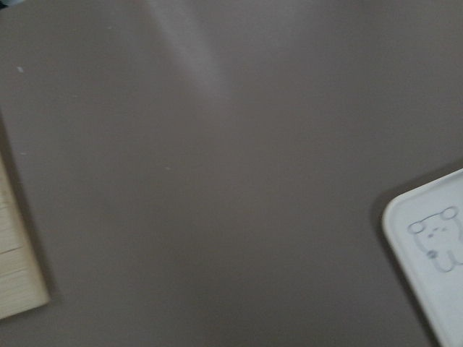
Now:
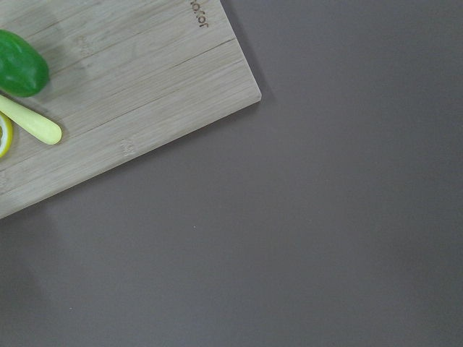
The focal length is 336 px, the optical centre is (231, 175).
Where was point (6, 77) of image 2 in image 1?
out of view
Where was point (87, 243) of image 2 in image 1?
out of view
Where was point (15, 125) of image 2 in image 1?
out of view
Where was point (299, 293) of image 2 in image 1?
out of view
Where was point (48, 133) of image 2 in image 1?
out of view
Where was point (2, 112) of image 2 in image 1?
out of view
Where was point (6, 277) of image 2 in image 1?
out of view
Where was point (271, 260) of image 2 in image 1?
out of view
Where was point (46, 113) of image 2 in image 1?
out of view
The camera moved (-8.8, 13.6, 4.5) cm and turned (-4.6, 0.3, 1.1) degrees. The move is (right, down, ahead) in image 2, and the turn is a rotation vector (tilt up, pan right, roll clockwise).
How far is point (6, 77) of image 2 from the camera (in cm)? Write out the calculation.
Same point in image 1: out of view, so can't triangulate
Depth: about 29.0 cm
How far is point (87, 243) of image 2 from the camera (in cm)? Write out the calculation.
Same point in image 1: out of view, so can't triangulate
Depth: about 34.7 cm
